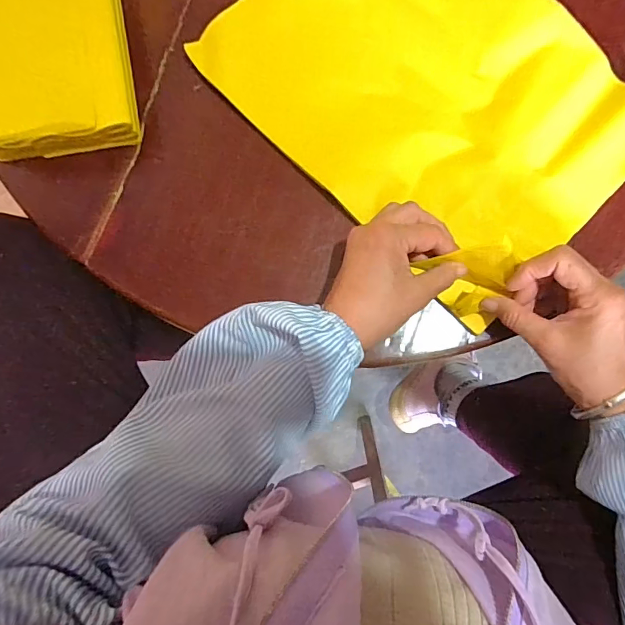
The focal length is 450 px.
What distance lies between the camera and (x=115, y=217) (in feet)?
1.390

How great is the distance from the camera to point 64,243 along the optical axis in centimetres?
42.3

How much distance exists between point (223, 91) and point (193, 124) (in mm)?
38

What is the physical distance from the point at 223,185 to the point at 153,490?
0.853 ft

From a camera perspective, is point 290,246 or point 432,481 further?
point 432,481

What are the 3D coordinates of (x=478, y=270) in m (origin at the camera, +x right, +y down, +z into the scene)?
(0.141, -0.035, 0.361)

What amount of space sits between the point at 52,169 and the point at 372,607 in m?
0.425

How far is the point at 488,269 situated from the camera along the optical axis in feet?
1.171

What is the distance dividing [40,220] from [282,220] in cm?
20.8

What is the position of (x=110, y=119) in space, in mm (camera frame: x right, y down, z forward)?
(-155, -153, 390)

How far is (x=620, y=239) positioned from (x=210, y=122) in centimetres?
38.7

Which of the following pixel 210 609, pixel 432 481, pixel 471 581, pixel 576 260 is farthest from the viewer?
pixel 432 481

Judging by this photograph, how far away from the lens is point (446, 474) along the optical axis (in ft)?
2.804

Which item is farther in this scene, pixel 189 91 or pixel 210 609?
pixel 189 91

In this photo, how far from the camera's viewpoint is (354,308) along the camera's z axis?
0.325 m

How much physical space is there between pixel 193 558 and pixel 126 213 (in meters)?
0.306

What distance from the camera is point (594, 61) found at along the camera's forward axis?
0.379 metres

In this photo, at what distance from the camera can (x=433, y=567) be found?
25.0cm

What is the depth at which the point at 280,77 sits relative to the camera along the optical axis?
0.406 metres

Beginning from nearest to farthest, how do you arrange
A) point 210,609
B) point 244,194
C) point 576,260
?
point 210,609
point 576,260
point 244,194

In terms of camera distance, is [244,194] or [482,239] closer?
[482,239]

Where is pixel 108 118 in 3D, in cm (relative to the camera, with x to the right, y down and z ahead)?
(-15.7, -15.3, 39.0)

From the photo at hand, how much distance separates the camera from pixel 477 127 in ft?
1.275
